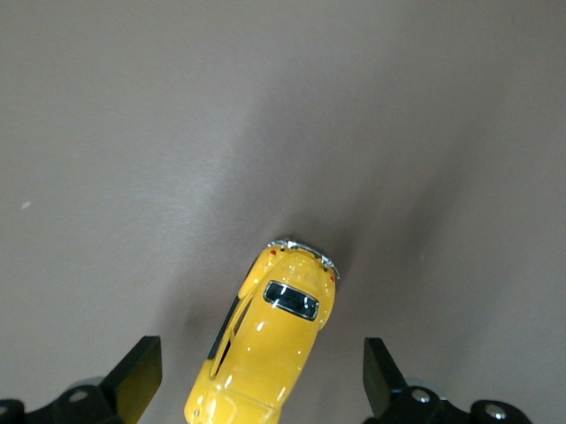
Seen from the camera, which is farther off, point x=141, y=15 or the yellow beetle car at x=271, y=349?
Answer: Probably point x=141, y=15.
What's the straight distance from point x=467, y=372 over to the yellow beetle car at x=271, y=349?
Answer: approx 11.9 cm
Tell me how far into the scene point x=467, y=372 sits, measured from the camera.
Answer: It's about 18.8 cm away.
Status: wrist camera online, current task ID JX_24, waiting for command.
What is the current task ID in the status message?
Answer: The current task ID is JX_24.
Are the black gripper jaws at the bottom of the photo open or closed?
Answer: They are open
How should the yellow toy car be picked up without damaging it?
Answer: Grip it gently by both sides of its body so the glossy paint isn't scratched.
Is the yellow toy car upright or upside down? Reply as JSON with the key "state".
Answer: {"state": "upright"}
